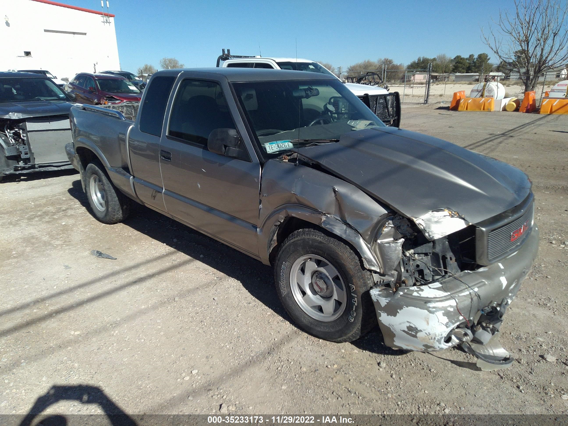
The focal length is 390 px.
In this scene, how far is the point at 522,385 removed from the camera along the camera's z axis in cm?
257

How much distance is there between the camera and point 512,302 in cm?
343

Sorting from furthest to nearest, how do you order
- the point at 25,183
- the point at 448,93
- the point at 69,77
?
the point at 69,77
the point at 448,93
the point at 25,183

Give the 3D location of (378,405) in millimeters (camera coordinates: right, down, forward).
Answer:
(600, 1220, 2467)

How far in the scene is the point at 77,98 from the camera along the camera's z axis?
48.5ft

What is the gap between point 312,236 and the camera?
9.29 feet

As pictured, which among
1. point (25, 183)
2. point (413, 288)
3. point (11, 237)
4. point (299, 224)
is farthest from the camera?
point (25, 183)

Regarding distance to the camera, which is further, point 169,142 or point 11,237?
point 11,237

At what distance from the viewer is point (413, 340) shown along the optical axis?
242 cm

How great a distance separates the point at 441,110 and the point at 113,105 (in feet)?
57.4

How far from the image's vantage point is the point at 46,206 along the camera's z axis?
6402mm

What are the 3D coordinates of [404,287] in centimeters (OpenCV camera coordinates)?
(77, 47, 247)

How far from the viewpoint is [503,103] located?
1830 cm

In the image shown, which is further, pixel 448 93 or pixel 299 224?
pixel 448 93

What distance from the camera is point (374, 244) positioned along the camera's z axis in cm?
254

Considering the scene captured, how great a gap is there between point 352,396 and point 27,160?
7.59m

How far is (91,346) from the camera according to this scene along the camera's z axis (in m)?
3.06

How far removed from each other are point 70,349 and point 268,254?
1.70 meters

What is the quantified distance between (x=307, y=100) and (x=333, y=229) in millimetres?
1692

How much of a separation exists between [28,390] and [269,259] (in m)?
1.92

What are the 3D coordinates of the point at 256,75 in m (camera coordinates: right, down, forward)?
(-0.26, -1.31, 3.70)

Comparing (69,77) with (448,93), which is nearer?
(448,93)

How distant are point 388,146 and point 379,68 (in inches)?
1588
